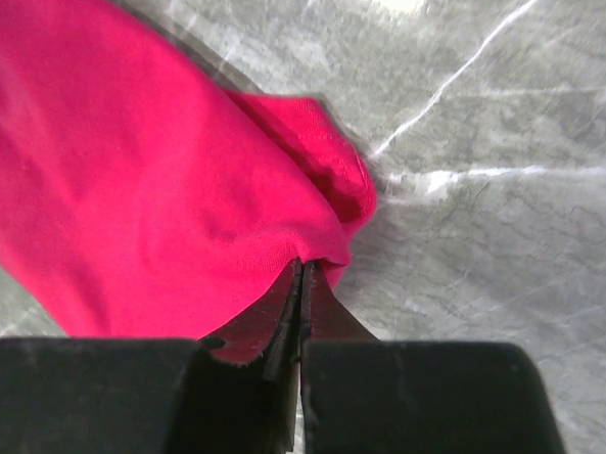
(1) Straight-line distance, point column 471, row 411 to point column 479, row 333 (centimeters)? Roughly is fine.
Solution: 17 cm.
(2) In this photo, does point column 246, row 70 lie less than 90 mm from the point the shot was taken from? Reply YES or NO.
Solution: NO.
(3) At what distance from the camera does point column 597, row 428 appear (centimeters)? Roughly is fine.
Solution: 18 cm.
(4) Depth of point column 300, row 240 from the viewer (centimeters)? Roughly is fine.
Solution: 17 cm.
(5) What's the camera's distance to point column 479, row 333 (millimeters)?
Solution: 182 mm.
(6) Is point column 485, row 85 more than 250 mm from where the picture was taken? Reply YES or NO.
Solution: NO.
